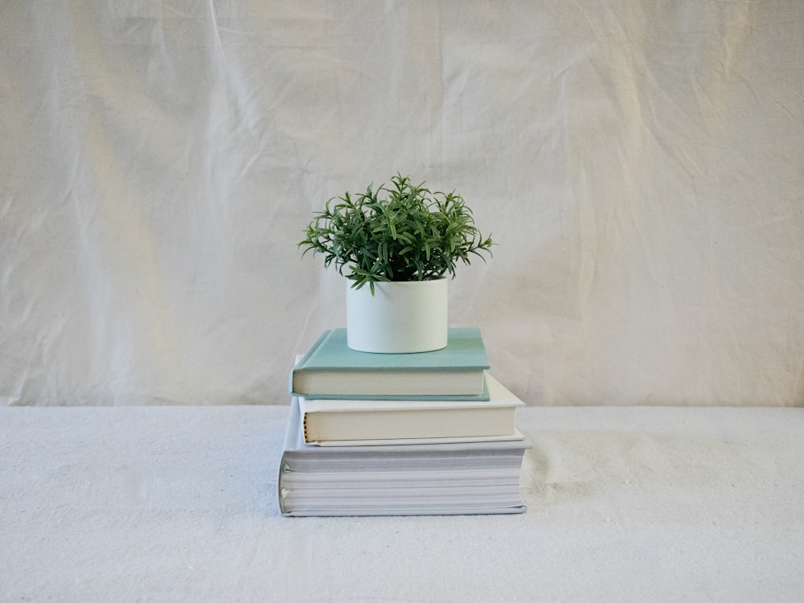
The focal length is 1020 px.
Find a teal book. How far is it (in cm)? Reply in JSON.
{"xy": [393, 370], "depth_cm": 74.2}
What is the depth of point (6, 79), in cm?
100.4
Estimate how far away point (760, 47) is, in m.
0.995
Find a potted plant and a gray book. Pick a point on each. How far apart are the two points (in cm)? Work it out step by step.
Potted plant: pixel (396, 260), depth ≈ 78.7 cm
Gray book: pixel (398, 477), depth ≈ 74.4 cm
Difference in the image plane ≈ 15.9 cm
Depth difference = 78.7 - 74.4 = 4.3 cm
Straight-line distance = √(difference in the image plane² + depth difference²) = √(15.9² + 4.3²) = 16.5 cm
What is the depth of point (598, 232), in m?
1.027
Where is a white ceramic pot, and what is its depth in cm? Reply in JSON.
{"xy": [397, 317], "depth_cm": 78.0}
